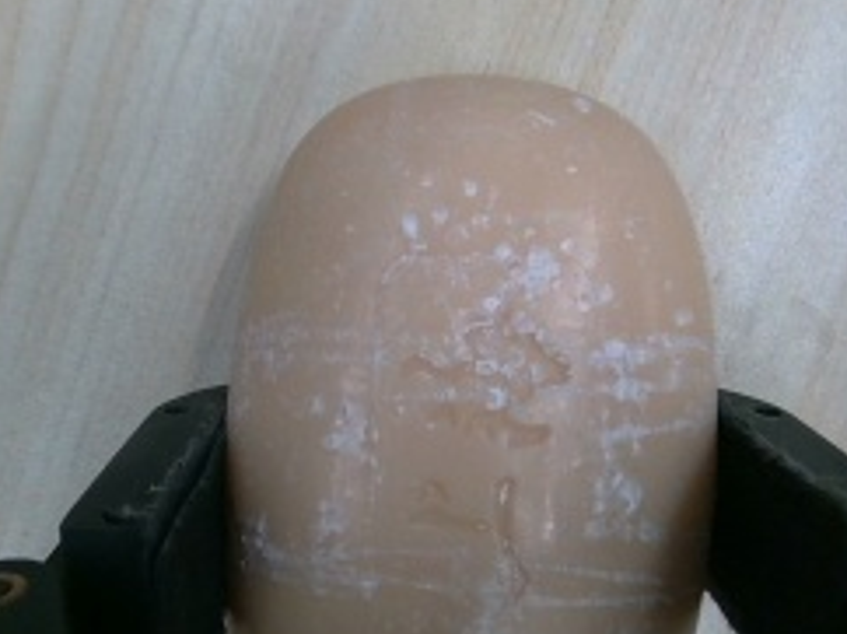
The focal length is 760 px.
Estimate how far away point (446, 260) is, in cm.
7.4
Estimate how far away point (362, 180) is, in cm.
7.8
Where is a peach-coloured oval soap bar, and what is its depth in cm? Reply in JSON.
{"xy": [474, 380], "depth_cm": 7.2}
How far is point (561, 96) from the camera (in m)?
0.08
